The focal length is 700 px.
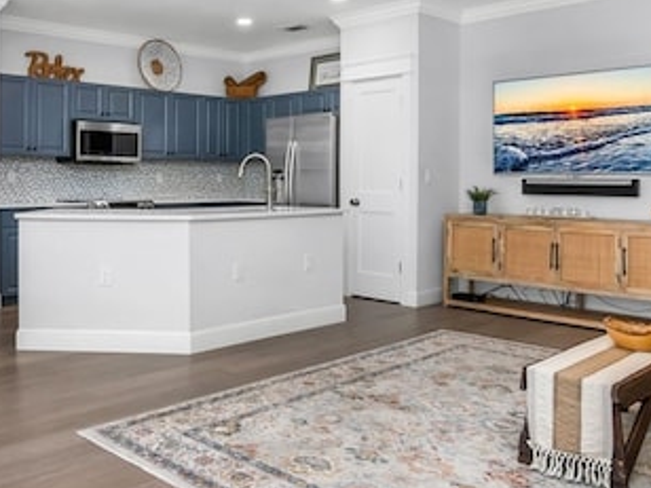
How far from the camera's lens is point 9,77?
6.00m

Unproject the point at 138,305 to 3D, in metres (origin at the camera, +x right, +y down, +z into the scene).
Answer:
(-1.20, 0.39, 4.43)

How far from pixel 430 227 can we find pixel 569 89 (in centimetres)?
159

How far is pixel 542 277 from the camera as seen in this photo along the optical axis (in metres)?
5.90

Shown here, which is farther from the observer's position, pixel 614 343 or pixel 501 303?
pixel 501 303

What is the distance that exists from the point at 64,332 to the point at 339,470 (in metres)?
2.35

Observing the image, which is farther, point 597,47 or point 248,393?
point 597,47

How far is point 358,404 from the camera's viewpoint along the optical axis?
11.8ft

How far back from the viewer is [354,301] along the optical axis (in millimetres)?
6522

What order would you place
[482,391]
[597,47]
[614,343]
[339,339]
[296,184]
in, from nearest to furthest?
1. [614,343]
2. [482,391]
3. [339,339]
4. [597,47]
5. [296,184]

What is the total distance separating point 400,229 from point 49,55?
3792 millimetres

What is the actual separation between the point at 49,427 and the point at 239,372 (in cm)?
123

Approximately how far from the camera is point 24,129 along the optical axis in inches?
242

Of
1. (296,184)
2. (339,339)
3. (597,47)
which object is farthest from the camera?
(296,184)

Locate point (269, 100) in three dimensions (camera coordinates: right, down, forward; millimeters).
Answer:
(-644, -1635, 7876)

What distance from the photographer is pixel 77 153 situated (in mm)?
6552

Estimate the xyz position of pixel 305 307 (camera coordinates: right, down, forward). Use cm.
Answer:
(-17, 46, 527)

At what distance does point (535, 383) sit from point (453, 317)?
9.97 ft

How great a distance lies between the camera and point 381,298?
660 cm

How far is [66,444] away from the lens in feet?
9.52

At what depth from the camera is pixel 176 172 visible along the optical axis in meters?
7.88

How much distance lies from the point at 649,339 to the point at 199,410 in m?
1.97

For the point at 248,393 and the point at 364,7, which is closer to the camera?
the point at 248,393
